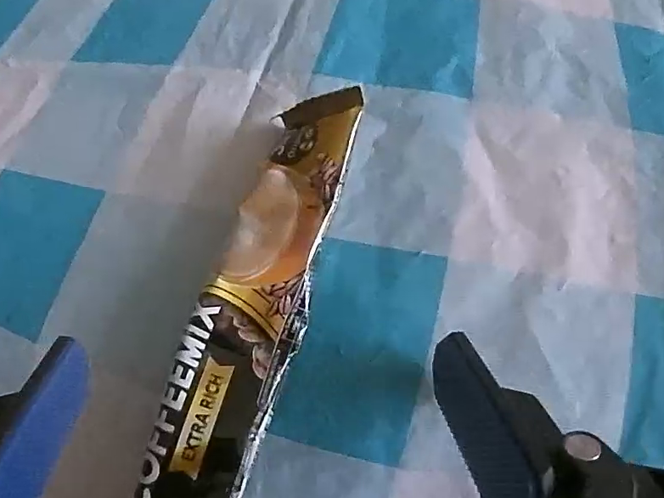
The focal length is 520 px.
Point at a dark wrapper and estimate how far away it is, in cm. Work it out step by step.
Location: (250, 316)
Endpoints: (182, 338), (282, 376)
Size in pixels = √((282 − 182)² + (376 − 338)²) = 107 px
Real size ≈ 2.6 cm
Depth = focal length × real size ÷ size in pixels = 520 × 2.6 ÷ 107 = 12.6 cm
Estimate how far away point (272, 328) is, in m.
0.128
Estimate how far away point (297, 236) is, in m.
0.134
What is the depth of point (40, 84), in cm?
21.1
